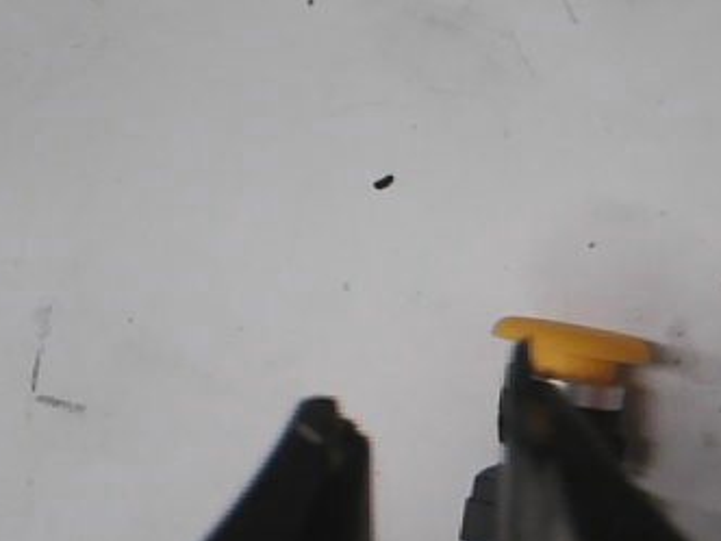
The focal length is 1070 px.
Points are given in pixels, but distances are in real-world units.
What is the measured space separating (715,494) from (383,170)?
0.397 feet

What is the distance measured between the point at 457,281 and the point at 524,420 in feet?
0.613

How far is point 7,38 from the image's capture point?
13.73 inches

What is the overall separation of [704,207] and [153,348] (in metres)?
0.161

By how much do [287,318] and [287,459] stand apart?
20.7 centimetres

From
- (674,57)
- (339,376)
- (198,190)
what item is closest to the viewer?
(674,57)

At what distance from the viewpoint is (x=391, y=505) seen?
0.954 feet

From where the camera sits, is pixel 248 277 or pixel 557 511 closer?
pixel 557 511

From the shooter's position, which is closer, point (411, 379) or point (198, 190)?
point (411, 379)

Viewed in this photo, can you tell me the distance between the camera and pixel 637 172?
27.8 centimetres

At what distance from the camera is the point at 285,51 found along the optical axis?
316 millimetres

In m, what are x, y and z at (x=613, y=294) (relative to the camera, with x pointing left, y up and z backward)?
(-0.066, -0.006, -0.277)

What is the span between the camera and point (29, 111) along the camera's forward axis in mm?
342

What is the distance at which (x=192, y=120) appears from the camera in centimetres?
32.3

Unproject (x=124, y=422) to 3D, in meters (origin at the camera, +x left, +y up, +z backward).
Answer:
(0.068, -0.043, -0.319)

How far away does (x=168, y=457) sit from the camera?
31.3 centimetres

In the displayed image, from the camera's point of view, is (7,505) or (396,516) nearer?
(396,516)

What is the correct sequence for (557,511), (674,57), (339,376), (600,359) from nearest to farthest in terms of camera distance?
1. (557,511)
2. (600,359)
3. (674,57)
4. (339,376)

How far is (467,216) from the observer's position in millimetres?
292

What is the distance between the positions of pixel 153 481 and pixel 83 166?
0.098 meters

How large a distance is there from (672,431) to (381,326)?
3.19 inches

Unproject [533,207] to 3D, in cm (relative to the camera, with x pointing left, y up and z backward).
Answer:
(-4.7, 1.7, -28.7)

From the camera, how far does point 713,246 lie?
0.886 feet
